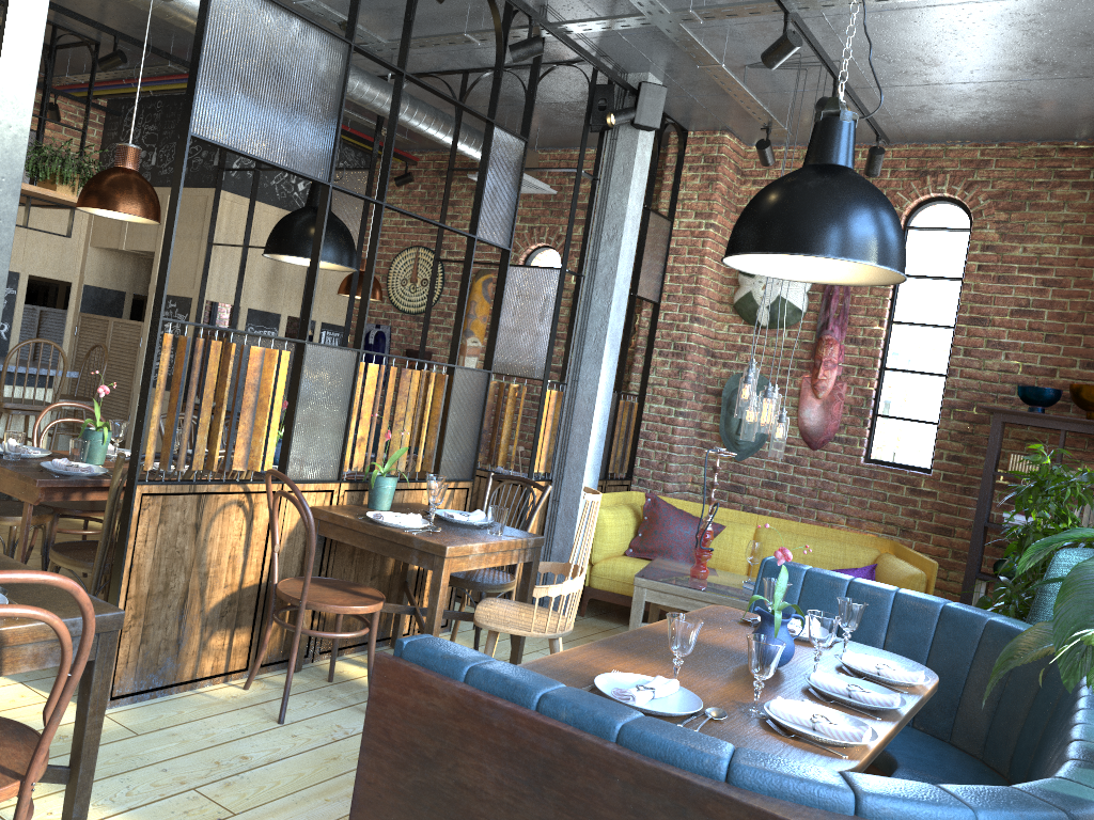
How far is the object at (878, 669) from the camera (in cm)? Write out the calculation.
Edges: (841, 663), (926, 677)
Real span: about 27.4 cm
Apparent span = sqrt((926 - 841)^2 + (677 - 663)^2) = 86 px
Focal length: about 940 px
Depth = focal length * real span / apparent span = 940 * 27.4 / 86 = 299.5 cm
